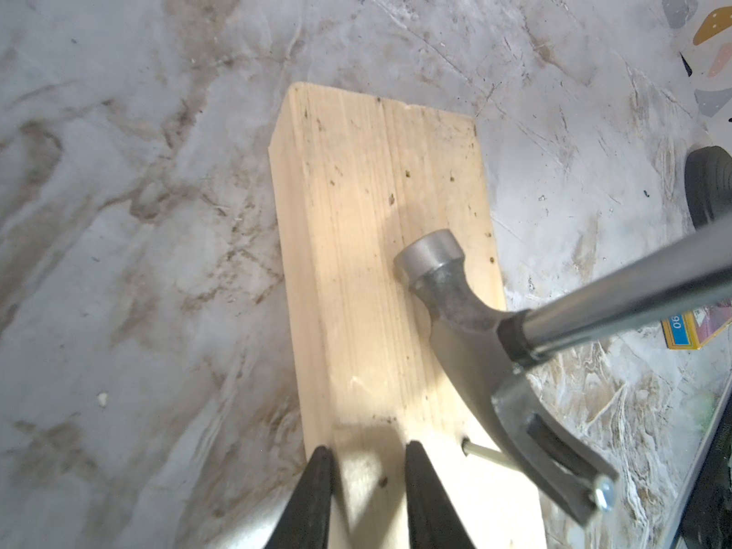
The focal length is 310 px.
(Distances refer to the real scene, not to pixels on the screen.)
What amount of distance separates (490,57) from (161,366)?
0.24m

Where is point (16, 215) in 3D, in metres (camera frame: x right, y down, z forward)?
(-0.105, -0.017, 0.093)

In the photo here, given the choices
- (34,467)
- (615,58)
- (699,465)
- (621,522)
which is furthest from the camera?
(615,58)

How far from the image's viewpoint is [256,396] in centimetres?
11.4

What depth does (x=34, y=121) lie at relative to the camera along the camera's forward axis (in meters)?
0.10

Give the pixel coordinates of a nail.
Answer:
(487, 455)

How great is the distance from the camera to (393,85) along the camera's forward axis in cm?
16.6

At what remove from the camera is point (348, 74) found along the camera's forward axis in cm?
15.5

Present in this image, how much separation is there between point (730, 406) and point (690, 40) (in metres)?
0.42

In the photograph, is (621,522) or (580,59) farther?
(580,59)

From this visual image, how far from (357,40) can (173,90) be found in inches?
3.64

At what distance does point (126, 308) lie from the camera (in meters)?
0.10

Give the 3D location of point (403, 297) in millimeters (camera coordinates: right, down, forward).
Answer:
(13, 8, 105)

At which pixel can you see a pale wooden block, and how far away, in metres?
(361, 199), 0.107 metres

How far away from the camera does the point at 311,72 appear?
0.14 meters

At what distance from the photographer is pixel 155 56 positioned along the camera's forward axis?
0.385 ft

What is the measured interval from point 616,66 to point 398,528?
0.39m

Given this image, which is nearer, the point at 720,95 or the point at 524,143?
the point at 524,143

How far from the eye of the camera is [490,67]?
205 millimetres
